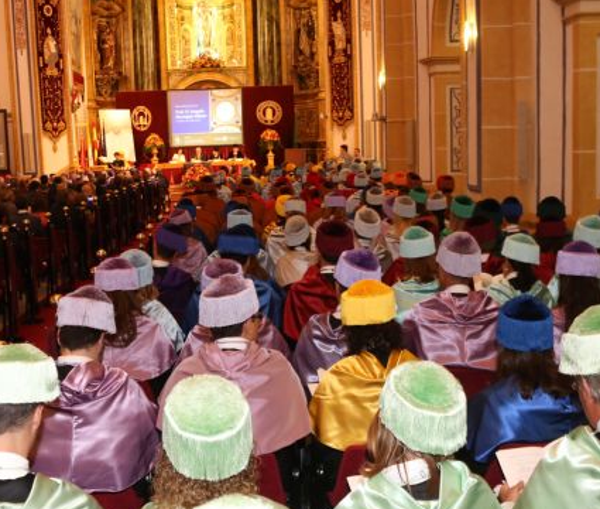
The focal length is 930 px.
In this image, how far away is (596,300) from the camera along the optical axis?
18.7ft

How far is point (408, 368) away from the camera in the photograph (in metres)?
2.83

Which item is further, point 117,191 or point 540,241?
point 117,191

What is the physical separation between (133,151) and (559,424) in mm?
30783

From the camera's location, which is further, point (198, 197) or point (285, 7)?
point (285, 7)

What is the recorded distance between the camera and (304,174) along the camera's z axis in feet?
71.5

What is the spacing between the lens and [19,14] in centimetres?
2648

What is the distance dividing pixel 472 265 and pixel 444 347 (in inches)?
33.1

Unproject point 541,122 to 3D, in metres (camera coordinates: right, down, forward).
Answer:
(3.00, -1.64, 11.41)

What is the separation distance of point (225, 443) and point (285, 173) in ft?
74.6

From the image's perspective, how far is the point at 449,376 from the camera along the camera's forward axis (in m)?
2.85

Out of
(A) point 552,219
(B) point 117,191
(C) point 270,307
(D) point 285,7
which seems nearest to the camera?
(C) point 270,307

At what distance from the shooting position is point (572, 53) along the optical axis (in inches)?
427

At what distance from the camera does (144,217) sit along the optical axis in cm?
2393

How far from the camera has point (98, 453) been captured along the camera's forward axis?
411 cm

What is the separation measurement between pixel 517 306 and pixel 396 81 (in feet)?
53.4

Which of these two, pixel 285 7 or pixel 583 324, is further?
pixel 285 7

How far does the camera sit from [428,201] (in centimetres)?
1224

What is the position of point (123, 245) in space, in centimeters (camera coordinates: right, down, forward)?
(-373, -19, 1999)

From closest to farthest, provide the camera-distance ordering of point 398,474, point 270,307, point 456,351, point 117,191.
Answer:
point 398,474 → point 456,351 → point 270,307 → point 117,191

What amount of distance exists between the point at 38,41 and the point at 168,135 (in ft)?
28.0

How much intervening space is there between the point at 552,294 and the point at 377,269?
1370 millimetres

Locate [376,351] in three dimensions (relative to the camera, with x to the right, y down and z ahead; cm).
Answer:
(38, 48, 461)
